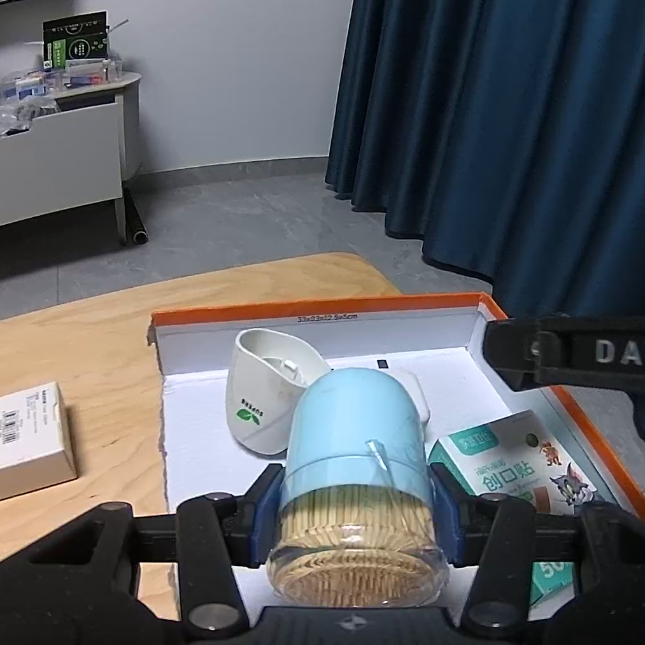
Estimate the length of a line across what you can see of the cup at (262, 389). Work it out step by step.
Actual size: about 6.4 cm
Edge pixels: (234, 439), (293, 336)
Size in the image = sqrt((293 - 234)^2 + (439 - 336)^2) = 119 px
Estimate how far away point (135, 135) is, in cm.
104.5
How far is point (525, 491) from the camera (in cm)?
22.3
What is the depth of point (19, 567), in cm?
6.1
